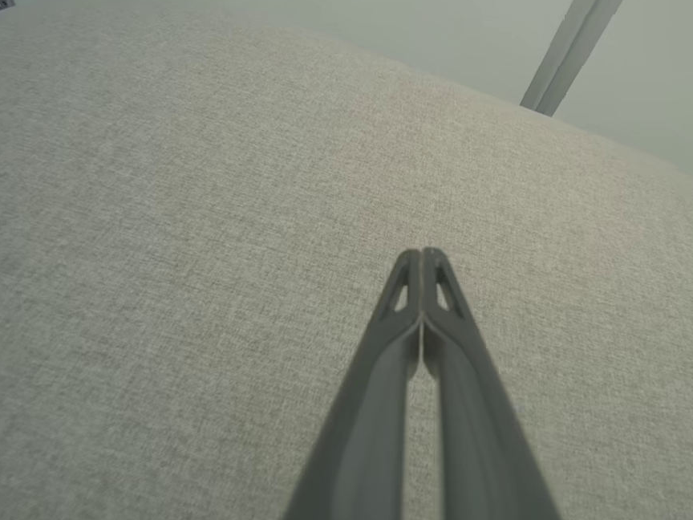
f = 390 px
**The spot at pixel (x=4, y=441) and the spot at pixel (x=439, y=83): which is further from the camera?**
The spot at pixel (x=439, y=83)

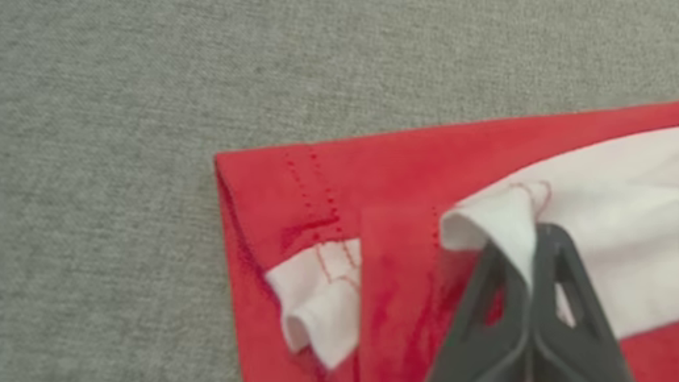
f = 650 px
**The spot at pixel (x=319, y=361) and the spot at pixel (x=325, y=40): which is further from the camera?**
The spot at pixel (x=325, y=40)

